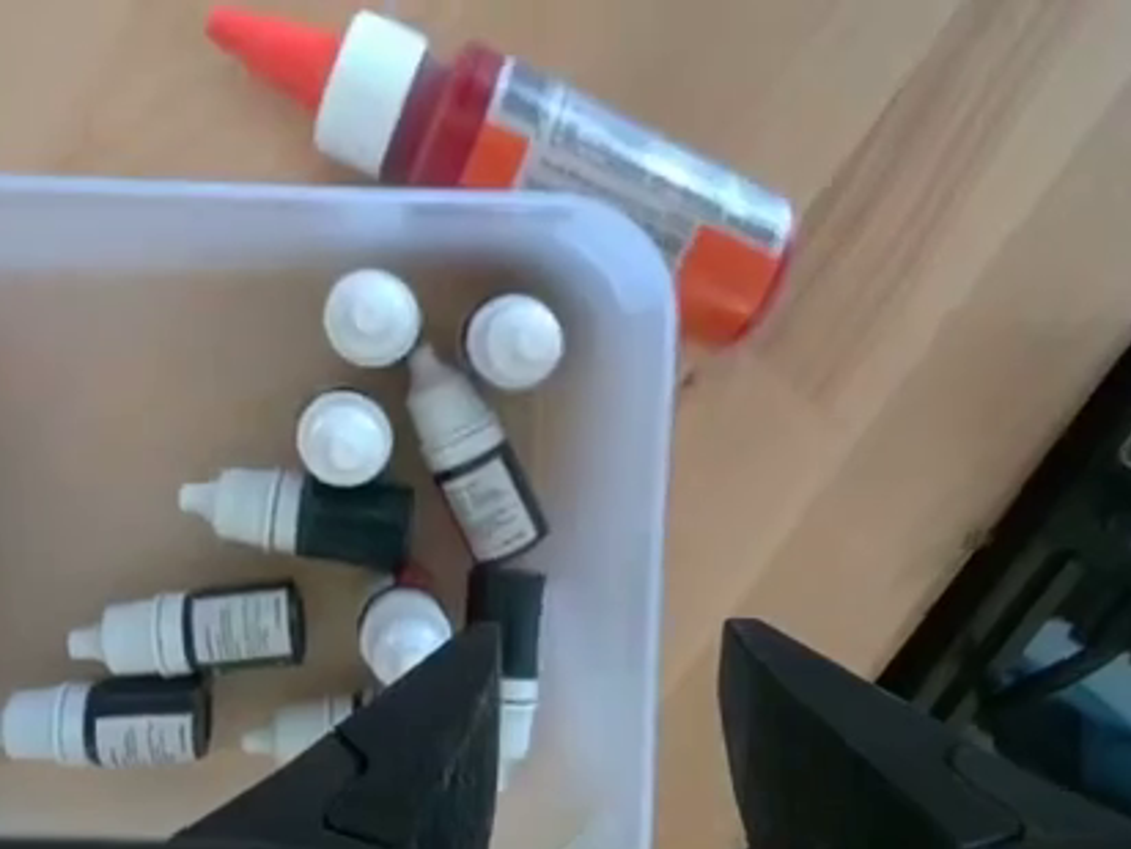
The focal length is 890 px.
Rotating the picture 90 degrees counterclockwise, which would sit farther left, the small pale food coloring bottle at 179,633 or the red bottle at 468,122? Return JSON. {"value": "the red bottle"}
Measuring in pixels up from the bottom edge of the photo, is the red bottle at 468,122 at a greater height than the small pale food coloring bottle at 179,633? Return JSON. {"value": "yes"}
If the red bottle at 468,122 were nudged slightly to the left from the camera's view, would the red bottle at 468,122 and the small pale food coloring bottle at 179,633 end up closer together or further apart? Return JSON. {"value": "closer together"}
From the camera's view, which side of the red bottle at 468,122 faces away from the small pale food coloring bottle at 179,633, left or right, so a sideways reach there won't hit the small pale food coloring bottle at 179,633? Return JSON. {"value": "right"}
